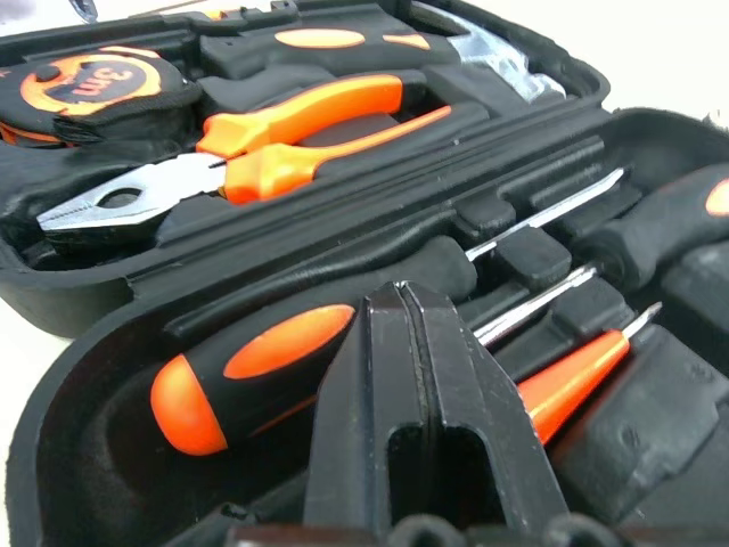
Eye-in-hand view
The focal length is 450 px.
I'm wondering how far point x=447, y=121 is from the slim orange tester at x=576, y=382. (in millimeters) 101 millimetres.
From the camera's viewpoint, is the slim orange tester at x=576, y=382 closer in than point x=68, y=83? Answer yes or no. Yes.
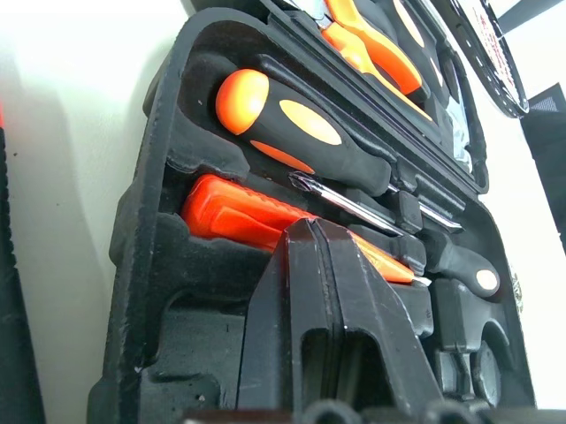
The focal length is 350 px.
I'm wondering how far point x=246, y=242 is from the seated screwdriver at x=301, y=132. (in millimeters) 42 millimetres.
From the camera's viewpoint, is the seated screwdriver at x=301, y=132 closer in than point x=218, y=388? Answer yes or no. No.
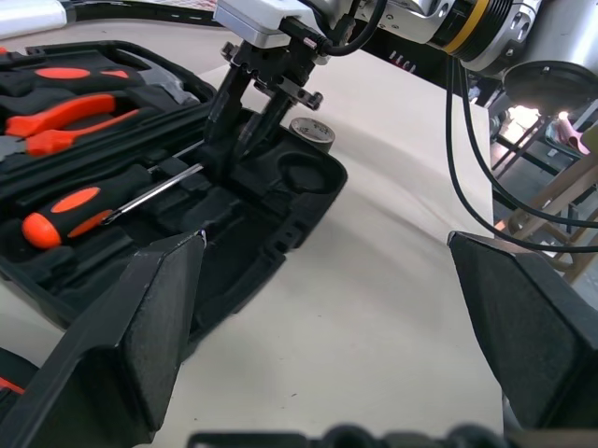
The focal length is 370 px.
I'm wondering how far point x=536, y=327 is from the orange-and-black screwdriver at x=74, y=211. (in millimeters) 223 millimetres.
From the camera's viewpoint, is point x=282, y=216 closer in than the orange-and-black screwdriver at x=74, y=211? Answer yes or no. No.
